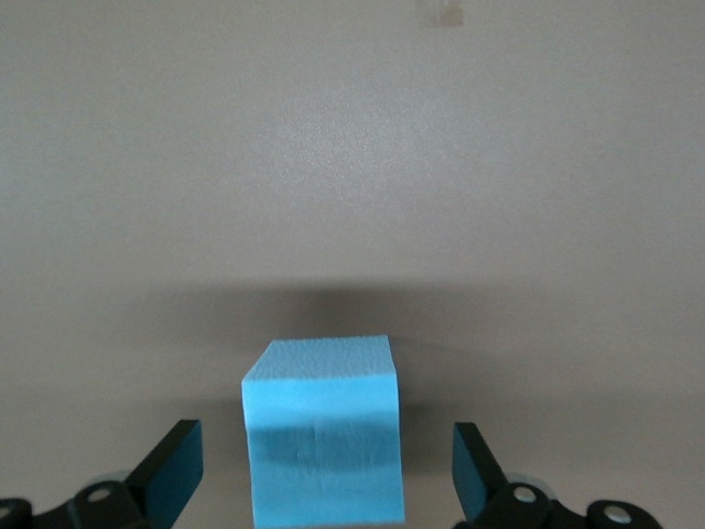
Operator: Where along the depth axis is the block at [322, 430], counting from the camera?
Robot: ~14.4 cm
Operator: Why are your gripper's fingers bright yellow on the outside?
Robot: They aren't yellow; they're black.
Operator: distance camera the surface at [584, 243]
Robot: ~20.2 cm
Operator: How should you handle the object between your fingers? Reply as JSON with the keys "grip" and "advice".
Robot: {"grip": "gentle", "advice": "Close both fingers evenly on the opposite sides and avoid squeezing too hard, as it may be soft."}
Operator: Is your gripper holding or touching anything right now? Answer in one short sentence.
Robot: No, my fingers are open with a gap on either side of the block.
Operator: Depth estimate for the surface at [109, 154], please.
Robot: ~19.6 cm
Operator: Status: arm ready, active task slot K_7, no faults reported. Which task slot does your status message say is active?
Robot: Task slot K_7.
